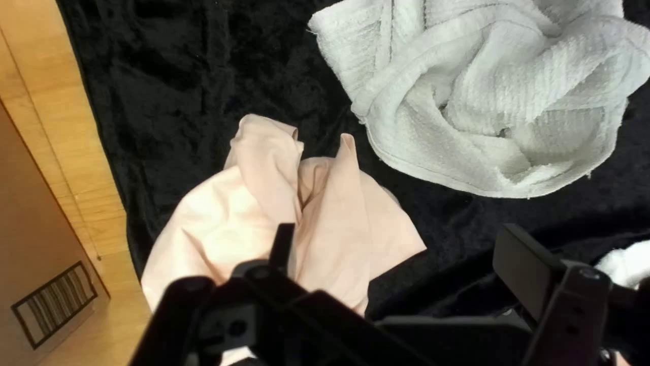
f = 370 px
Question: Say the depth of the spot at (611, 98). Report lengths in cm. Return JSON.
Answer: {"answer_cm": 23}

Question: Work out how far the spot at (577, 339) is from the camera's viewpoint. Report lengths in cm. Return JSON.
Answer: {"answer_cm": 8}

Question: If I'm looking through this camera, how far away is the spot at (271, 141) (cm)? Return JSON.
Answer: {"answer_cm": 25}

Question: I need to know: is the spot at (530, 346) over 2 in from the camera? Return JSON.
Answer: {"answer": true}

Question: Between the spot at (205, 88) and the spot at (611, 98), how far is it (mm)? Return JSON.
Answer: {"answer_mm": 284}

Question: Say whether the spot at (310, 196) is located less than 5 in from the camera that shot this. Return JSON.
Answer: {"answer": false}

